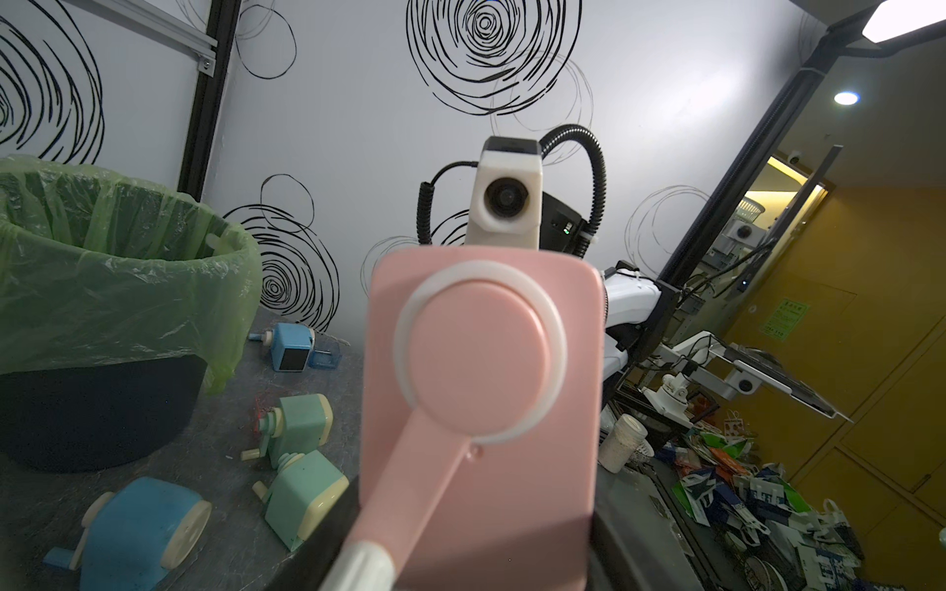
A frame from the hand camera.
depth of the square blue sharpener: 59.7 cm
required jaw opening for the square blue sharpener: 6.4 cm
